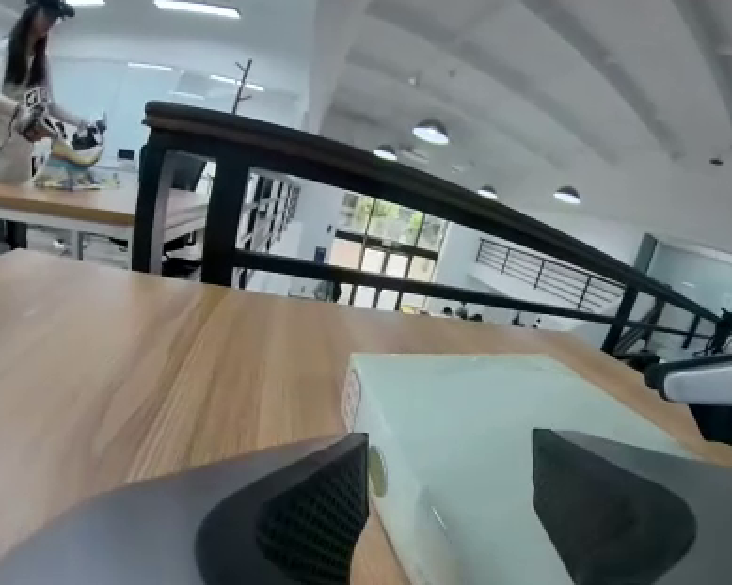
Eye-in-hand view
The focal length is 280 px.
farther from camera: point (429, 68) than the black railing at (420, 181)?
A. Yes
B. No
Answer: A. Yes
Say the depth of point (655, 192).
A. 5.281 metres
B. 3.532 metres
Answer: B. 3.532 metres
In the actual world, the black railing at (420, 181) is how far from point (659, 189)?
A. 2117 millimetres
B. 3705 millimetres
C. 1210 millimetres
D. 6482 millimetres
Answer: D. 6482 millimetres
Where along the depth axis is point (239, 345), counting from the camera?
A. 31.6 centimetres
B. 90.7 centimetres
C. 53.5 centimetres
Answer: A. 31.6 centimetres
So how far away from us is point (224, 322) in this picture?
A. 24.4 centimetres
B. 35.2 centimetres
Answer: B. 35.2 centimetres
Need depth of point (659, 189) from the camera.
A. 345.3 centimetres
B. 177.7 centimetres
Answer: A. 345.3 centimetres
